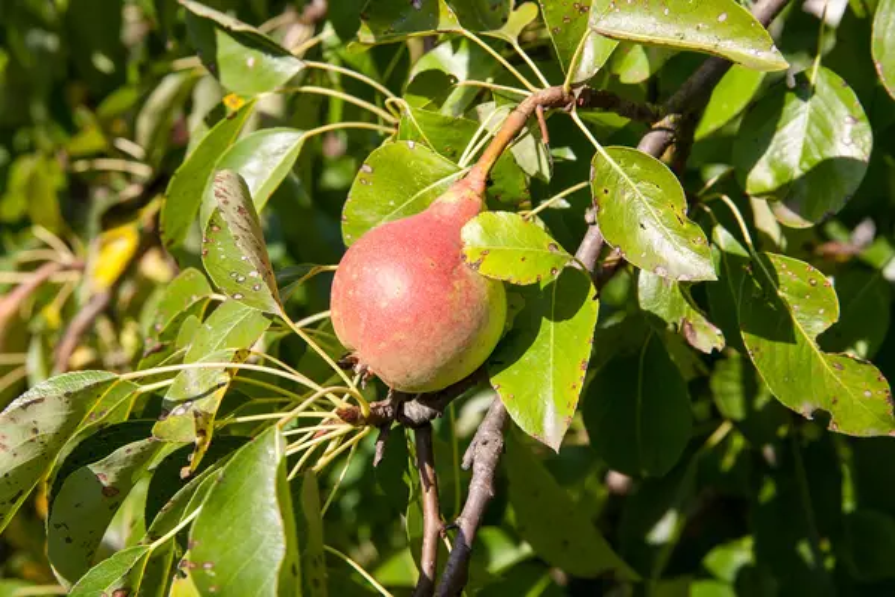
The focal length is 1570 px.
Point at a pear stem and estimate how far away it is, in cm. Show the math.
Pixel: (513, 130)
Edges: (467, 181), (557, 87)
Span in pixels = sqrt((557 - 467)^2 + (181 - 87)^2) = 130 px
True span: about 4.5 cm
Depth = focal length * true span / span in pixels = 1570 * 4.5 / 130 = 54.3 cm
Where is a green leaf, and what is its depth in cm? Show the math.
Pixel: (546, 355)
Edges: (528, 433), (569, 267)
Span in pixels = sqrt((569 - 528)^2 + (433 - 267)^2) = 171 px
True span: about 5.9 cm
Depth = focal length * true span / span in pixels = 1570 * 5.9 / 171 = 54.2 cm
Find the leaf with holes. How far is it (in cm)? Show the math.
Pixel: (792, 341)
Edges: (716, 227), (873, 435)
Span in pixels = sqrt((873 - 716)^2 + (435 - 227)^2) = 261 px
True span: about 9.7 cm
Depth = focal length * true span / span in pixels = 1570 * 9.7 / 261 = 58.3 cm
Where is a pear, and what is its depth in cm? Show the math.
Pixel: (419, 297)
Edges: (400, 390), (455, 182)
Span in pixels = sqrt((455 - 400)^2 + (390 - 182)^2) = 215 px
True span: about 7.1 cm
Depth = focal length * true span / span in pixels = 1570 * 7.1 / 215 = 51.8 cm
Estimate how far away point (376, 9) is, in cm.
61.9
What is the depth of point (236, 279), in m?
0.559
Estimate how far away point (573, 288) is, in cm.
55.1
